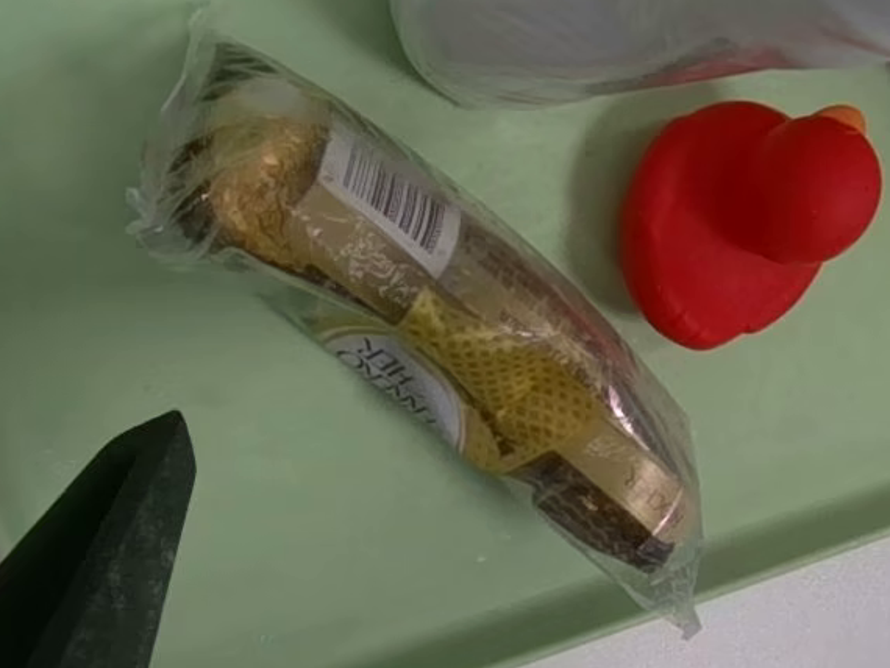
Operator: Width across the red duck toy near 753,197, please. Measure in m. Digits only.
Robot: 0.045
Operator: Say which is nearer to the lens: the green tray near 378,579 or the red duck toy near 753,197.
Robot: red duck toy
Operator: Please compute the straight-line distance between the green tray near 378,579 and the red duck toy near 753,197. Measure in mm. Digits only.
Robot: 106
